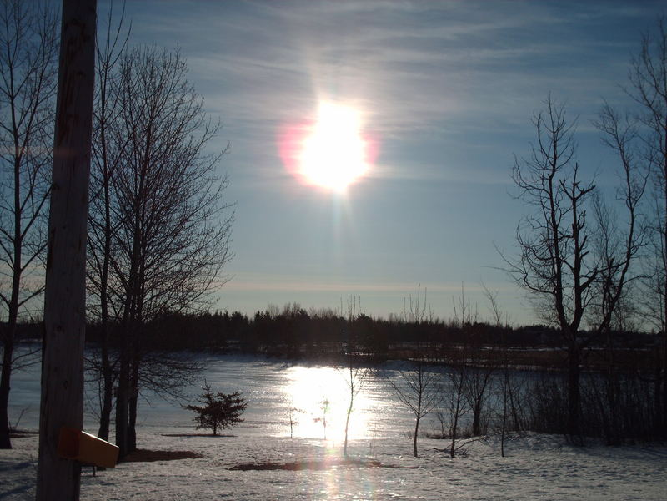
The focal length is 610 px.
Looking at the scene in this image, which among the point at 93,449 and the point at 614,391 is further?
the point at 614,391

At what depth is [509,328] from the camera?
1873 cm

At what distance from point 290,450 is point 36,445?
605cm

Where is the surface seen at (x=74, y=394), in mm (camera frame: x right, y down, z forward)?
(-1500, 833, 3531)

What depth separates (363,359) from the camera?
81.9 ft

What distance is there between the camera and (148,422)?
31.7 meters

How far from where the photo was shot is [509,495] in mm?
9375

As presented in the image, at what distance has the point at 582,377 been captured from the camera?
75.6 feet

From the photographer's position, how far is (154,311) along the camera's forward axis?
13219 millimetres

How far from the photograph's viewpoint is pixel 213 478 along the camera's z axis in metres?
10.4

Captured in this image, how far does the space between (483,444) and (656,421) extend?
209 inches

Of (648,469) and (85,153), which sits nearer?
(85,153)

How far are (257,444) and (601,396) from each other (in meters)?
10.7

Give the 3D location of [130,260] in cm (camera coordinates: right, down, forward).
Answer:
(-429, 20, 1288)

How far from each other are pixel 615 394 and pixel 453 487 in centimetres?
1036

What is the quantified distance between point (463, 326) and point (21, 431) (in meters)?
15.7

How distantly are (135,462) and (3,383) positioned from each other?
3.56 m

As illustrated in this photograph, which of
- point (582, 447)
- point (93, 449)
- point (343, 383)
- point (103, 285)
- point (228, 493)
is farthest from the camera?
point (343, 383)

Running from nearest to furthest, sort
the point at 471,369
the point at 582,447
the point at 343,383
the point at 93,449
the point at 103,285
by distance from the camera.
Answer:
the point at 93,449
the point at 103,285
the point at 582,447
the point at 471,369
the point at 343,383

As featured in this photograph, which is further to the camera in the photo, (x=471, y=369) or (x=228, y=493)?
(x=471, y=369)

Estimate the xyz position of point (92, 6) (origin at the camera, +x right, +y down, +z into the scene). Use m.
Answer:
(-1.50, -1.52, 3.81)

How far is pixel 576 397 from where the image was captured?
17.9m

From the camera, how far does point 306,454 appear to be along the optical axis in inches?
574
